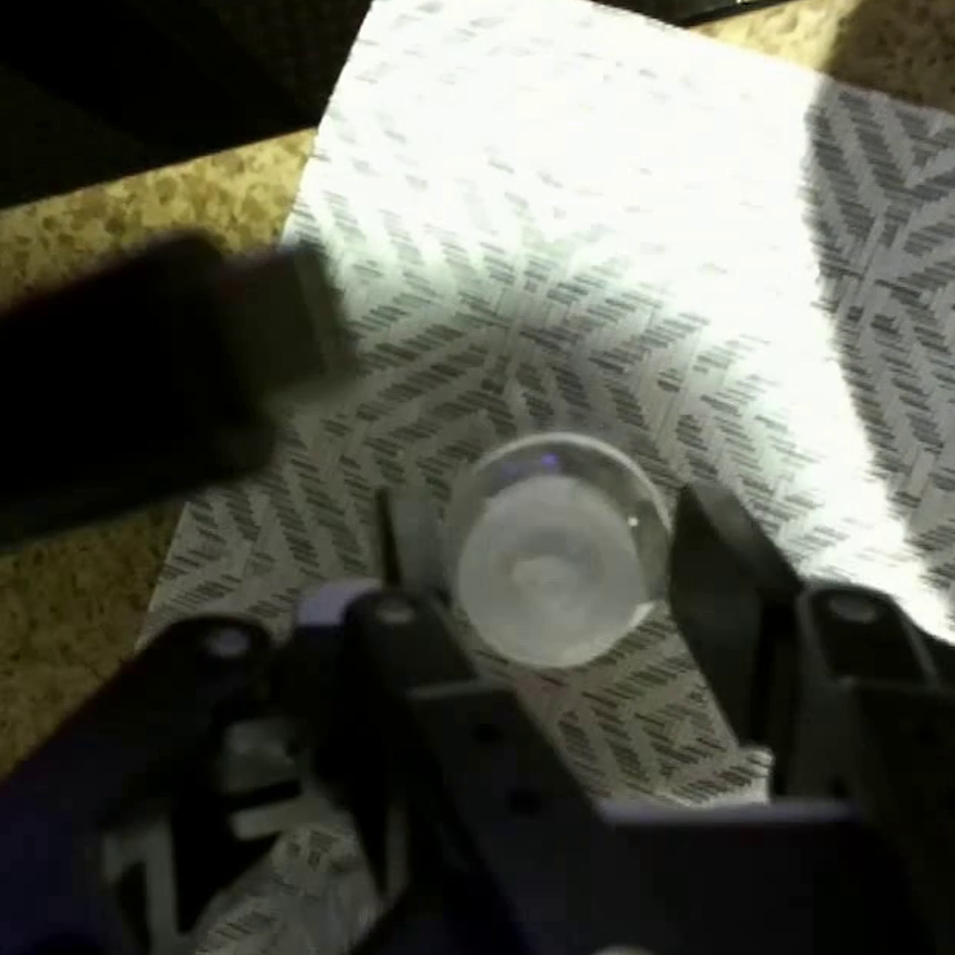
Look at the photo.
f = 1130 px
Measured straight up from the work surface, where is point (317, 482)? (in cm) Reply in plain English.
Its height is 0.0 cm.
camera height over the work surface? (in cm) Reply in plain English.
It's 24.4 cm up.
